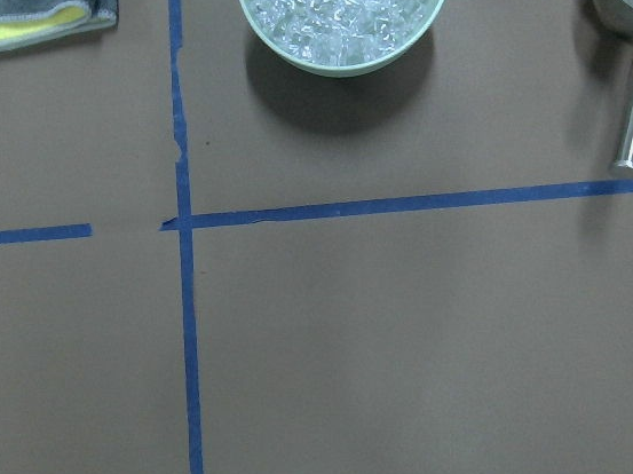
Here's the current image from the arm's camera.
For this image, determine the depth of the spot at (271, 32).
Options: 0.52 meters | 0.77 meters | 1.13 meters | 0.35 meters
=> 0.35 meters
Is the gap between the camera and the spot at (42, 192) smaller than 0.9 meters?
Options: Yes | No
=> Yes
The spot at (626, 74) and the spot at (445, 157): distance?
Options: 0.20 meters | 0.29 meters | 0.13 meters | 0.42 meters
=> 0.13 meters
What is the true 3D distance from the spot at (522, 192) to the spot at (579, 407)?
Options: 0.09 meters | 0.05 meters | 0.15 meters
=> 0.15 meters
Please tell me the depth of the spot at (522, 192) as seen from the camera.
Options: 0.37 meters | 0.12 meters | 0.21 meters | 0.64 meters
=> 0.37 meters
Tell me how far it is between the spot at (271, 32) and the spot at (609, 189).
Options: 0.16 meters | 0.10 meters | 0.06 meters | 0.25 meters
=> 0.25 meters
